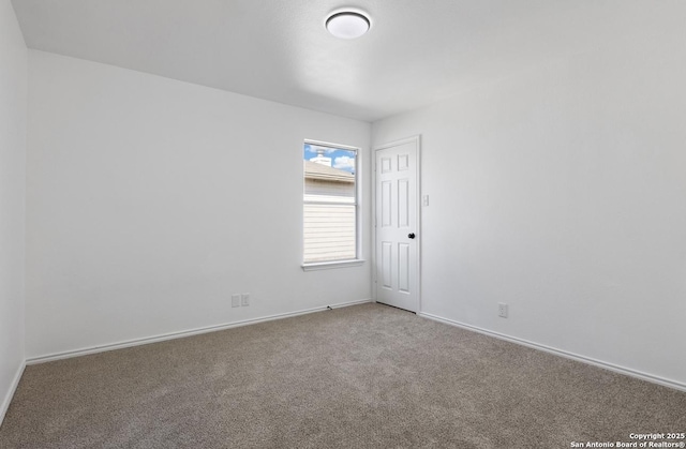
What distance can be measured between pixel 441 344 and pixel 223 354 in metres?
1.93

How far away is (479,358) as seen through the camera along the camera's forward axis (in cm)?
283

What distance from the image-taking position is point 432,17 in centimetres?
229

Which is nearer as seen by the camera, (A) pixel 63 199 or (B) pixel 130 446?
(B) pixel 130 446

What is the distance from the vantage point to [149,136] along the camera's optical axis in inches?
126

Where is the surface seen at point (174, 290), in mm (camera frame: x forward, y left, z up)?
(3344, 1641, -646)

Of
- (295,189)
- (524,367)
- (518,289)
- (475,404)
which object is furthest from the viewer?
(295,189)

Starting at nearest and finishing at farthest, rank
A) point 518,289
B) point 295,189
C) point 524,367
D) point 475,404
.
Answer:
point 475,404 → point 524,367 → point 518,289 → point 295,189

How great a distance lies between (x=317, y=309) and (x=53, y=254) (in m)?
2.65

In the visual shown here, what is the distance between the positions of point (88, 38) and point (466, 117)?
3.39 meters

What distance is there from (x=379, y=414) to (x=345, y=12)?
2491 mm

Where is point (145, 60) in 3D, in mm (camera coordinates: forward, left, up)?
(2932, 1685, 1398)

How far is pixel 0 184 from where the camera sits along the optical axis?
1997mm

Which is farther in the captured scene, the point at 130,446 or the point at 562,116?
the point at 562,116

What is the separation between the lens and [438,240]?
392cm

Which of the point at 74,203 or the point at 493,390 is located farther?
the point at 74,203

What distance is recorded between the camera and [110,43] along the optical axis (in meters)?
2.65

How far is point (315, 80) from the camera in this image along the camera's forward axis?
3355 millimetres

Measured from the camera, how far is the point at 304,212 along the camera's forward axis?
4305mm

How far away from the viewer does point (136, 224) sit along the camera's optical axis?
315 centimetres

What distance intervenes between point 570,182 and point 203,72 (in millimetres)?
3348

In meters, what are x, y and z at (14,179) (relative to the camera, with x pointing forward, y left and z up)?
(2.34, 2.24, 0.31)

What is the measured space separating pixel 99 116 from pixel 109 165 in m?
0.42
